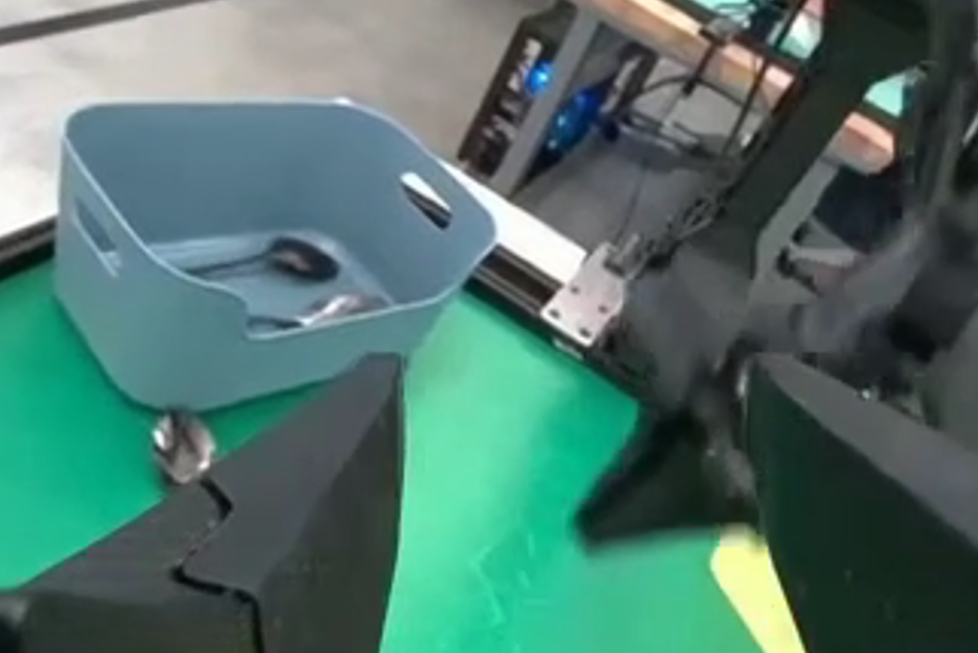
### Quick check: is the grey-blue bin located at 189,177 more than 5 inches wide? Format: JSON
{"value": true}

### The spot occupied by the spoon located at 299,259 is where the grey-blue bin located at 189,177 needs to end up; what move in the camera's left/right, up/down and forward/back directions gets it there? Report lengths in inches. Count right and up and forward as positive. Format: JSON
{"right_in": 2.5, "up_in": -2.3, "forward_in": 2.5}

